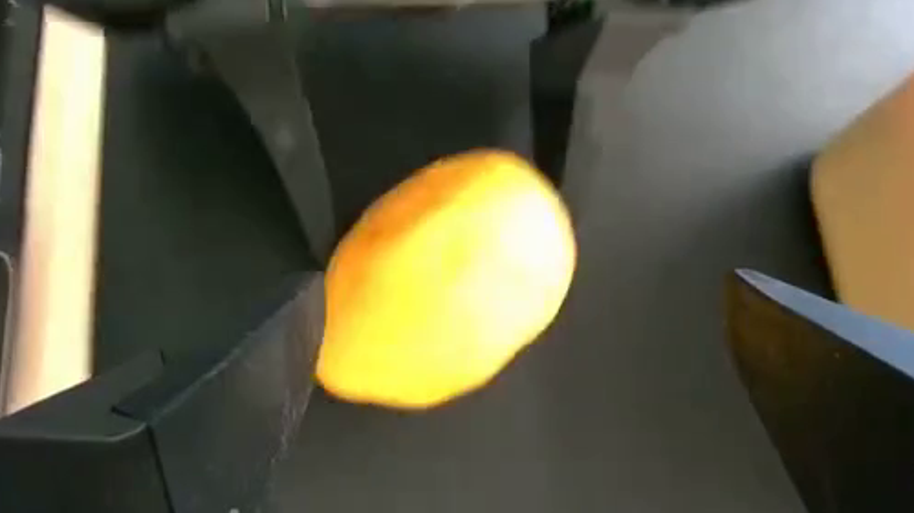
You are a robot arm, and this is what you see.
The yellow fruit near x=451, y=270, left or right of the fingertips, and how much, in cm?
Left by 1.9 centimetres.
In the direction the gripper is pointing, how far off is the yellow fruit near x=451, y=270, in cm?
About 3.5 centimetres.
